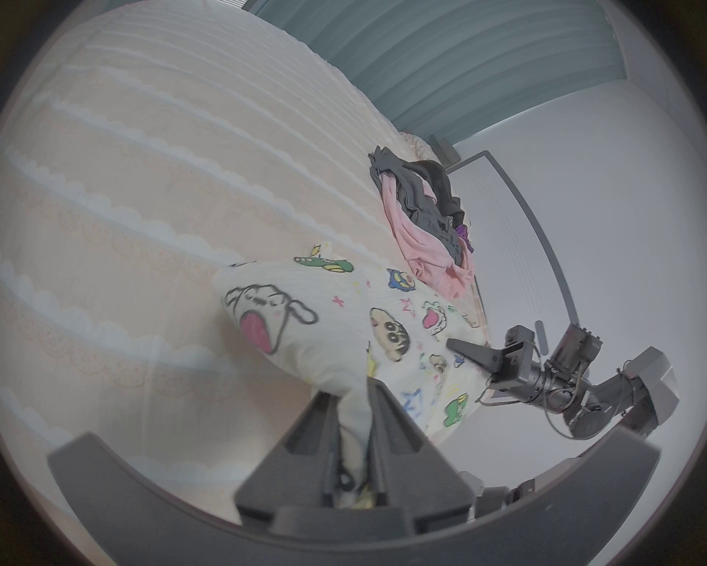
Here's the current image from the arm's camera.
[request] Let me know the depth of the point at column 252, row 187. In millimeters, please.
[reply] 161
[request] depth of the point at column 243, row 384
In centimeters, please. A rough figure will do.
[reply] 11
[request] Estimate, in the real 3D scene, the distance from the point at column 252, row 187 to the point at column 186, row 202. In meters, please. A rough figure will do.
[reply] 0.07
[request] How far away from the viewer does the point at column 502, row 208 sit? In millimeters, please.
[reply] 882
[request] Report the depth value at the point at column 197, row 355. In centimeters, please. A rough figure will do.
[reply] 9
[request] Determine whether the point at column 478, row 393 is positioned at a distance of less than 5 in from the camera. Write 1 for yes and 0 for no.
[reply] 0
